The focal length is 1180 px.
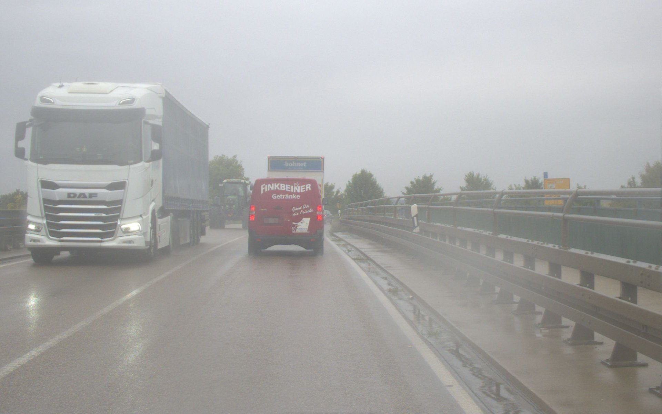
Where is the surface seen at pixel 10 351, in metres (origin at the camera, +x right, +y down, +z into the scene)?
(-2.85, 1.32, 10.57)

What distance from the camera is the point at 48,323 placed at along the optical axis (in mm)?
13113

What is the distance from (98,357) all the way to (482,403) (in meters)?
3.70

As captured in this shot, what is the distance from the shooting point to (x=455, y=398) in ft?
27.8

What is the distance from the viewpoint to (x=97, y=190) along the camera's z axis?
80.5 ft

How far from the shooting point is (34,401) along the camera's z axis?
8.26 m

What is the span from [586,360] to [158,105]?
16.8m

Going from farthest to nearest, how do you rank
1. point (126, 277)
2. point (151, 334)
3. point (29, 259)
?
1. point (29, 259)
2. point (126, 277)
3. point (151, 334)

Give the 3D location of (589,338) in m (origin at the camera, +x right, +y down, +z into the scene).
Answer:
(2.32, 1.21, 10.54)

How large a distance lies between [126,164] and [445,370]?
1590 cm

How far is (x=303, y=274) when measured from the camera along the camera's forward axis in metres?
27.8

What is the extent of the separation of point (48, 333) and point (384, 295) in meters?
5.58

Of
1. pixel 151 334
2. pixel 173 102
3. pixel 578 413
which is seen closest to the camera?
pixel 578 413

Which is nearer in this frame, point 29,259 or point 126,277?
point 126,277

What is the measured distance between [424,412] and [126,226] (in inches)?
685

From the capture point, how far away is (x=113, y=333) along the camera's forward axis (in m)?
12.0

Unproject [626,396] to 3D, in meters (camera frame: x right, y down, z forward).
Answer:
(2.02, 1.30, 8.03)

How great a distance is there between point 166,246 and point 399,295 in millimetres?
10191

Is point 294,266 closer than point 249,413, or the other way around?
point 249,413

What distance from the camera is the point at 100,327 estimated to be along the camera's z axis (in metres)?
12.8

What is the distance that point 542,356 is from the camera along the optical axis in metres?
10.1

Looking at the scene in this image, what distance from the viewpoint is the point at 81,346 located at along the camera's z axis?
436 inches

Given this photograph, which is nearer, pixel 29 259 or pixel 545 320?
pixel 545 320
